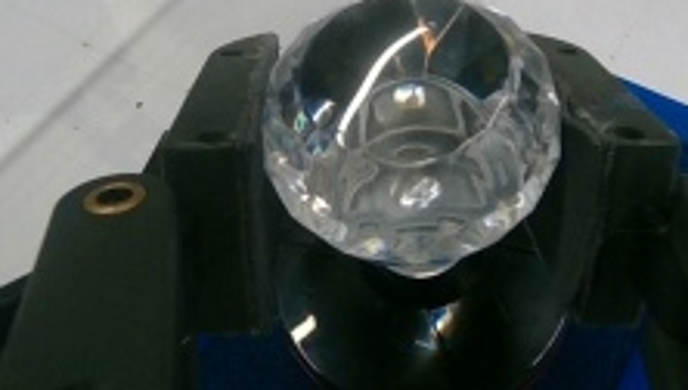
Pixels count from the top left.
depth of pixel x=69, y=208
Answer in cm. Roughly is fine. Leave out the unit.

7

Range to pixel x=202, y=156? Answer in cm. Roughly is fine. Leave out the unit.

8

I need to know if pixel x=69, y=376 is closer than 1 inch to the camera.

no

